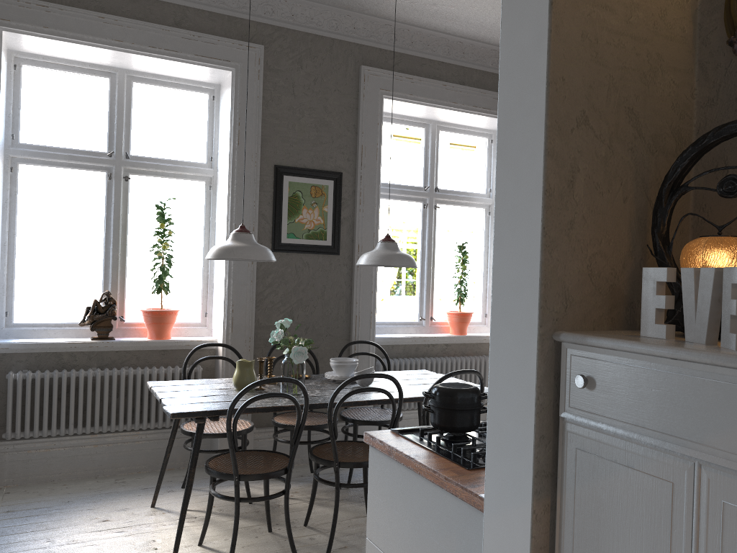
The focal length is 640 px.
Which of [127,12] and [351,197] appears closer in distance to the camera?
[127,12]

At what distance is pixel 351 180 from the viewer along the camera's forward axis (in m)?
4.81

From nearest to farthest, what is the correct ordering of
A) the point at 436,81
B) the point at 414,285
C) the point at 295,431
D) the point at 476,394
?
the point at 476,394 → the point at 295,431 → the point at 436,81 → the point at 414,285

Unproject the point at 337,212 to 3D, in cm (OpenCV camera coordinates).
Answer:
(-43, -47, 474)

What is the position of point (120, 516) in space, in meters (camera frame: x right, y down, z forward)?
(-1.54, 1.34, 3.56)

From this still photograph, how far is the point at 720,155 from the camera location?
4.90 ft

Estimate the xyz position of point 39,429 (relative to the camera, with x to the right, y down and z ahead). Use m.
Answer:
(-2.28, 0.98, 4.08)

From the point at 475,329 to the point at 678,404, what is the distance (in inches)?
186

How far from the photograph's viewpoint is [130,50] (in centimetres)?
407

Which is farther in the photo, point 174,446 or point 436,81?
point 436,81

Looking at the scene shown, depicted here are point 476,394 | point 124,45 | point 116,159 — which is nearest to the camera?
point 476,394

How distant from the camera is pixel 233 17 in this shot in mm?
4382

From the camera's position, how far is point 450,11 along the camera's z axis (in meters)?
4.55

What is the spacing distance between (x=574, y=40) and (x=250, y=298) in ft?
11.3

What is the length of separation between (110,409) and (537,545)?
12.0 ft

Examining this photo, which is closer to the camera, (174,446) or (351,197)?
(174,446)

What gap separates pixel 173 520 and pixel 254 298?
1525mm

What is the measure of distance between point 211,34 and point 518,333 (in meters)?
3.69

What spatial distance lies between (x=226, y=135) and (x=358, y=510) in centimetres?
266

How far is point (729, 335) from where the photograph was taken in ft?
3.55

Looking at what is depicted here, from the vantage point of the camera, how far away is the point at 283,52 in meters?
4.55

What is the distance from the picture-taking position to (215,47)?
430 cm

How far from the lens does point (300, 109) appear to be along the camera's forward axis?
15.1ft
